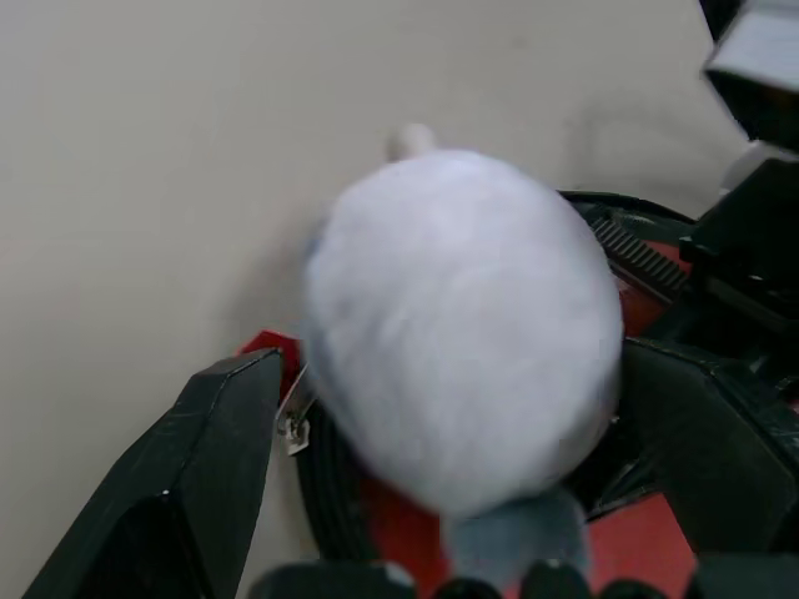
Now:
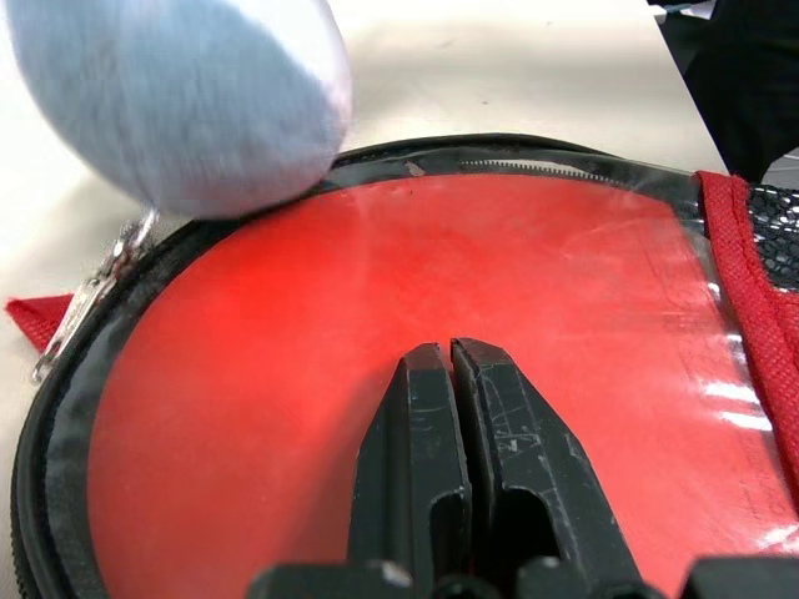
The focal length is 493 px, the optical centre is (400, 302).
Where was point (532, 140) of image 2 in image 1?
[628, 202]
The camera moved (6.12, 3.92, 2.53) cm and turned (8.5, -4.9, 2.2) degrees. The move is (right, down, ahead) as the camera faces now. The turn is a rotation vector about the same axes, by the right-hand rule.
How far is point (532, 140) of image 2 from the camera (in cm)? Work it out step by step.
Same point in image 1: (628, 202)
Lens distortion: small
Corrected for the turn = (628, 202) rotated by (-8.5, 4.9, -2.2) degrees = (673, 264)
Disparity in x = 673 - 532 = 141 px
Pixels from centre = 673 - 400 = 273 px
Depth = (focal length * move right - pixels from centre * move ahead) / disparity = (493 * 6.12 - 273 * 2.53) / 141 = (3017.16 - 690.69) / 141 = 2326.47 / 141 = 16.5 cm
